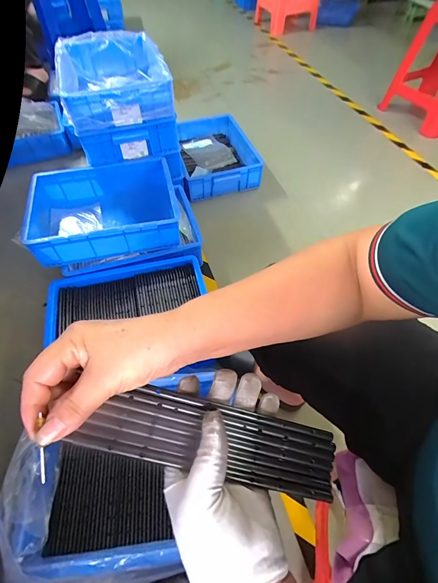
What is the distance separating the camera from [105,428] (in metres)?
0.235

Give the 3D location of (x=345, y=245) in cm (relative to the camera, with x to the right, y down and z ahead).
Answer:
(12.7, -4.7, 30.8)

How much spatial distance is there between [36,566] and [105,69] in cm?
148.6

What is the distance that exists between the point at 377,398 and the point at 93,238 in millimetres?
758

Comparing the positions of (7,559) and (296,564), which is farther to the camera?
(296,564)

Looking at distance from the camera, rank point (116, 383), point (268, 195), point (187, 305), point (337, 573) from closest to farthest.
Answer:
point (116, 383)
point (187, 305)
point (337, 573)
point (268, 195)

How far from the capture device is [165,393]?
255 mm

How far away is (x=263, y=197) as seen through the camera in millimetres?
1382

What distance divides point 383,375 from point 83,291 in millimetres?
765

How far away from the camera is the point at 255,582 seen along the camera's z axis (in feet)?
0.626

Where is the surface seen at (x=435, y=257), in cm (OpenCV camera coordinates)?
(15.8, -2.5, 22.4)

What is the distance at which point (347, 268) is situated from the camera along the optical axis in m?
0.293

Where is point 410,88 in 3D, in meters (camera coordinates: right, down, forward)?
(0.985, -1.049, 1.582)

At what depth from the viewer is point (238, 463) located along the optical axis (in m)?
0.248

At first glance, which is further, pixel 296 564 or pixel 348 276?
pixel 296 564

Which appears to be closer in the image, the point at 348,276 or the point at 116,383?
the point at 116,383

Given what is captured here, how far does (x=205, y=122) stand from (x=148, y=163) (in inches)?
23.31

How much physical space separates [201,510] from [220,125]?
1.584m

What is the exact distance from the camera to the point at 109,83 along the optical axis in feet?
3.704

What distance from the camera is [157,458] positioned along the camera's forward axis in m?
0.234

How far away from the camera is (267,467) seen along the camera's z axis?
25.3 centimetres

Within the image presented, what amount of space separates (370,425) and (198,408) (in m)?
0.246

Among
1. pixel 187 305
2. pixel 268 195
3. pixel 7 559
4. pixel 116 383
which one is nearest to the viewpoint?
pixel 116 383
